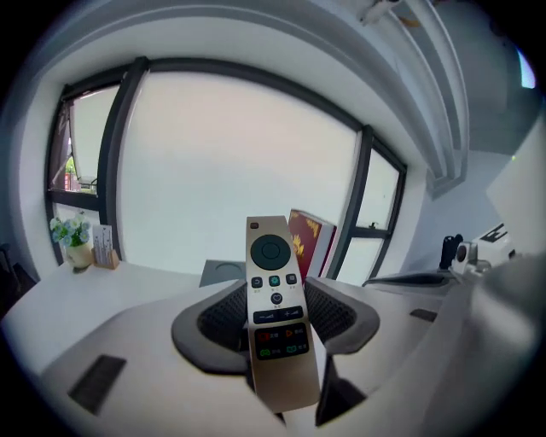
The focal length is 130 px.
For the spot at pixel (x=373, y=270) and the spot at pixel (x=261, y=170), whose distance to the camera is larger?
The spot at pixel (x=373, y=270).
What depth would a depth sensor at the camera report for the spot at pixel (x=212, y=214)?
Approximately 68.4 cm.
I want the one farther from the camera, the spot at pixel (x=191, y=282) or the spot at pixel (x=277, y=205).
The spot at pixel (x=277, y=205).
